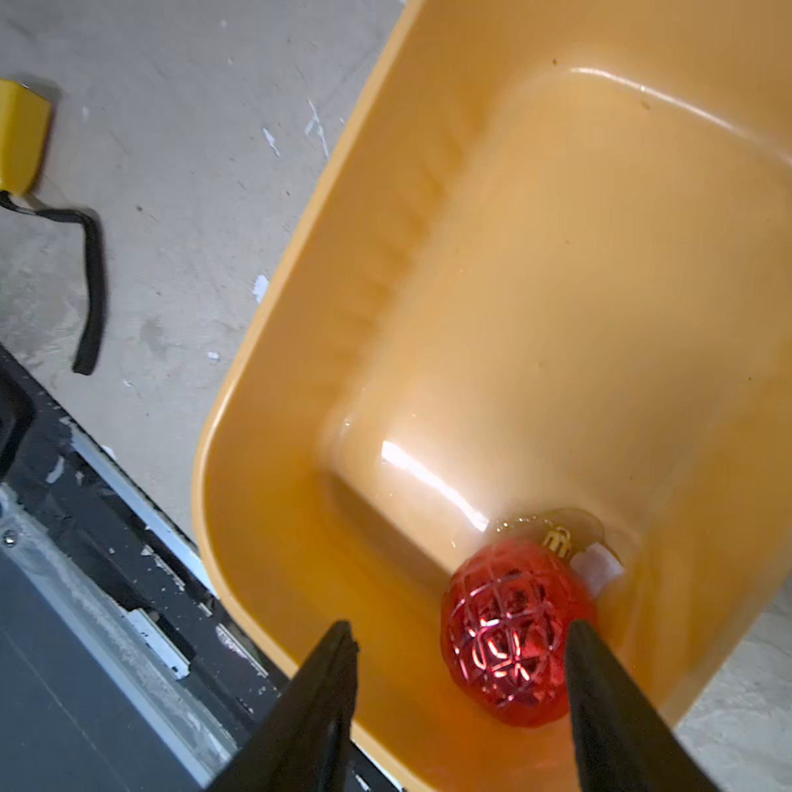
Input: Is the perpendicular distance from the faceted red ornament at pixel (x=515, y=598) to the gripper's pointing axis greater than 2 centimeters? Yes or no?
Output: Yes
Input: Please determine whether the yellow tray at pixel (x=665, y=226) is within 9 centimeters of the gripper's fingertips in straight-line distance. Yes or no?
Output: No
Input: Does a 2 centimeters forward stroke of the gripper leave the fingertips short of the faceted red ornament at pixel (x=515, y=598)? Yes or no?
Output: Yes
